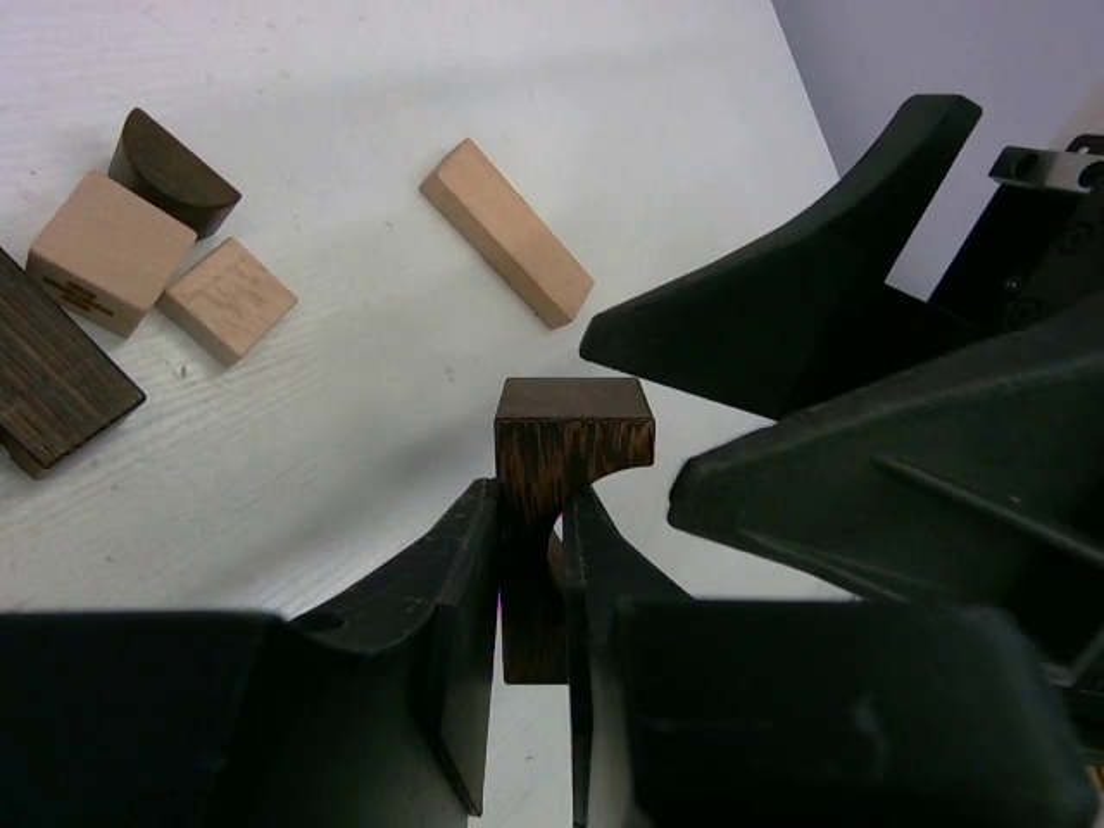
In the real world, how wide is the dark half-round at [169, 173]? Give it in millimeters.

20

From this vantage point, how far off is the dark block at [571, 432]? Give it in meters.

0.126

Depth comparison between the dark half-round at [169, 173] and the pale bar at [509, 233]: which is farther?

pale bar

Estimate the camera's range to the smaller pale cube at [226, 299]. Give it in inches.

8.5

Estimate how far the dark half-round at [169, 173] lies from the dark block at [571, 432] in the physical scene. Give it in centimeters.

15.7

